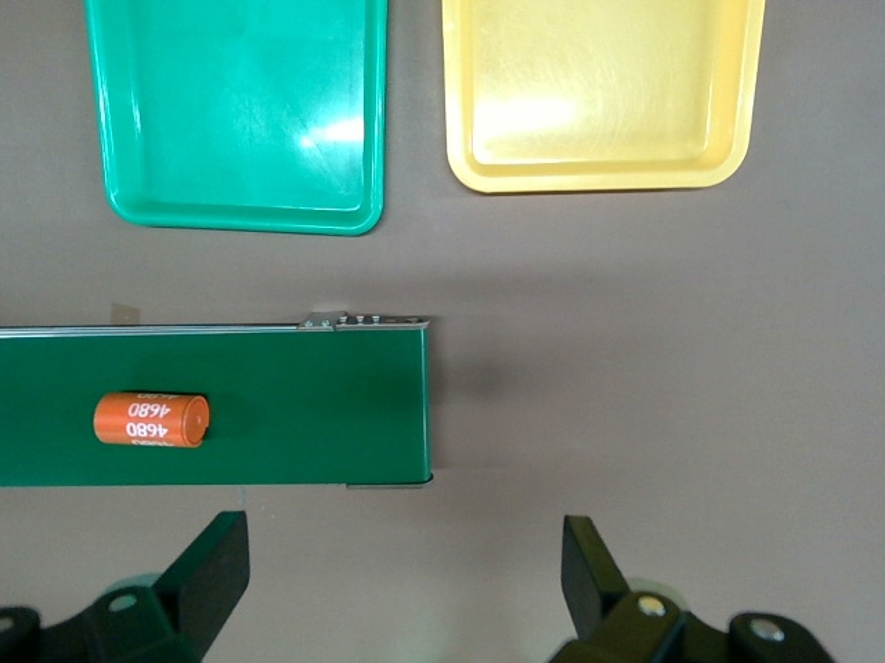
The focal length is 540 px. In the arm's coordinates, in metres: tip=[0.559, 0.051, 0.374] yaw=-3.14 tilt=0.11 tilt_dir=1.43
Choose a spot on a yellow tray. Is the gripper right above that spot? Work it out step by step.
Yellow tray: pixel (575, 95)
Spot straight below the gripper: (437, 309)
Error right in the image ~ 0.128 m
Error up in the image ~ 0.197 m
Image right, in the arm's axes = (cos(yaw), sin(yaw)) = (cos(-3.14), sin(-3.14)) = (-1.000, -0.002)
Image up, in the arm's axes = (-sin(yaw), cos(yaw)) = (0.002, -1.000)
Move = error right * image right + error up * image up = 0.128 * (-1.000, -0.002) + 0.197 * (0.002, -1.000) = (-0.128, -0.197) m
Target = tip + move = (0.559, 0.051) + (-0.128, -0.197) = (0.431, -0.146) m
Length of the move = sqrt((-0.128)**2 + (-0.197)**2) = 0.235 m
Lined up (within 0.02 m)? 0.235 >= 0.02, so no
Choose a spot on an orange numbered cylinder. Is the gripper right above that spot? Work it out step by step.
Orange numbered cylinder: pixel (143, 420)
Spot straight below the gripper: (437, 309)
Error right in the image ~ -0.252 m
Error up in the image ~ -0.077 m
Image right, in the arm's axes = (cos(yaw), sin(yaw)) = (cos(-3.14), sin(-3.14)) = (-1.000, -0.002)
Image up, in the arm's axes = (-sin(yaw), cos(yaw)) = (0.002, -1.000)
Move = error right * image right + error up * image up = -0.252 * (-1.000, -0.002) + (-0.077) * (0.002, -1.000) = (0.252, 0.078) m
Target = tip + move = (0.559, 0.051) + (0.252, 0.078) = (0.811, 0.129) m
Length of the move = sqrt(0.252**2 + 0.078**2) = 0.264 m
Lined up (within 0.02 m)? 0.264 >= 0.02, so no
